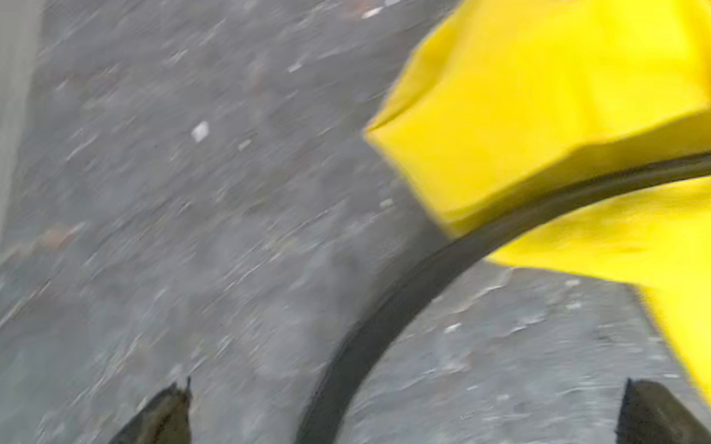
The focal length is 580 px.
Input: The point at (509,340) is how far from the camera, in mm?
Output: 288 millimetres, roughly.
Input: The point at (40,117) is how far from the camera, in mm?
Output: 424 millimetres, roughly.
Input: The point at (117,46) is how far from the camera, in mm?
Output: 409 millimetres, roughly.
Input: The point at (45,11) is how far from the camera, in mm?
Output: 441 millimetres, roughly.
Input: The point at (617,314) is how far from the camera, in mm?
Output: 270 millimetres, roughly.
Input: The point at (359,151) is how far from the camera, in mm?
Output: 330 millimetres, roughly.
